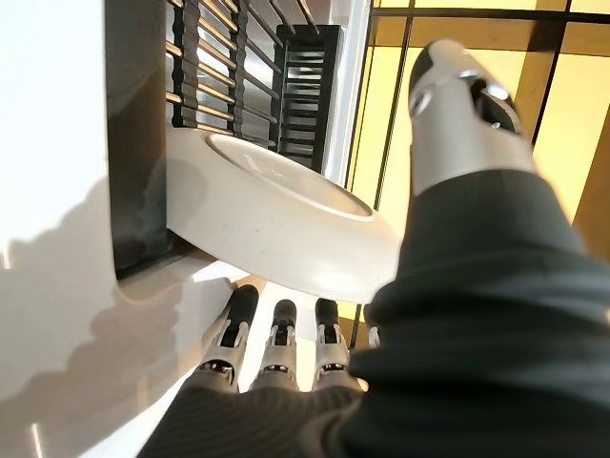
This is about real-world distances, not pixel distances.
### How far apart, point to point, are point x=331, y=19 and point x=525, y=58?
About 307 mm

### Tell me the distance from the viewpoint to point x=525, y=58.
About 441 mm

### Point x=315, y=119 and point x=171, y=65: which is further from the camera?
Point x=315, y=119

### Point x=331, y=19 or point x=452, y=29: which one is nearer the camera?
Point x=331, y=19

